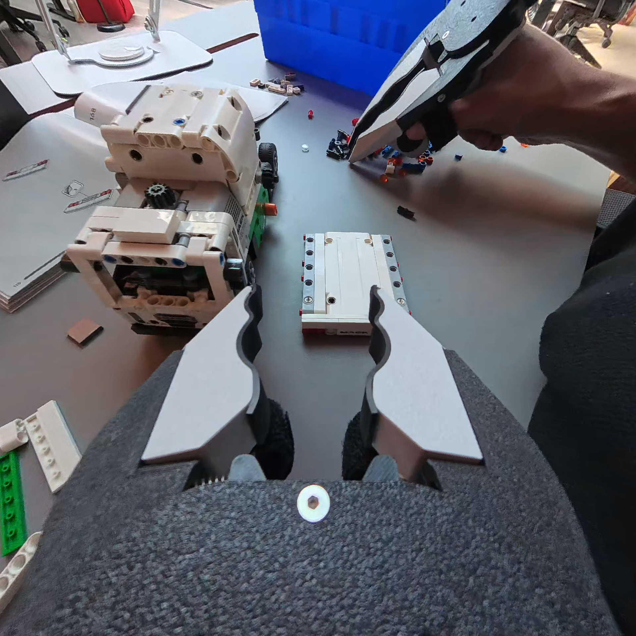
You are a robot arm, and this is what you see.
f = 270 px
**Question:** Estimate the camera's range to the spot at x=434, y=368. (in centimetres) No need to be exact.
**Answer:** approx. 9 cm

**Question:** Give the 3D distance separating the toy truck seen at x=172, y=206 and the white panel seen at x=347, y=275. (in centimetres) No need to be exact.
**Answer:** approx. 12 cm

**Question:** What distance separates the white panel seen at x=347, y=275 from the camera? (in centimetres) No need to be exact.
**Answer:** approx. 20 cm

